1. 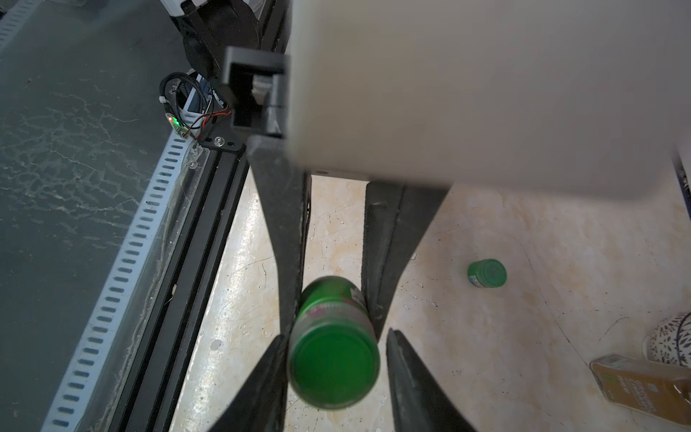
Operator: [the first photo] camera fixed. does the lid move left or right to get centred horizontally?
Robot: Left.
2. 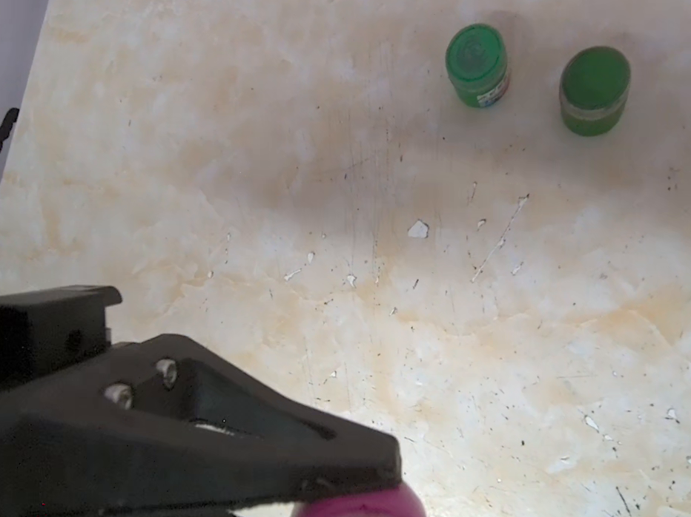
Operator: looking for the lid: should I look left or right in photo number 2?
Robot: Right.
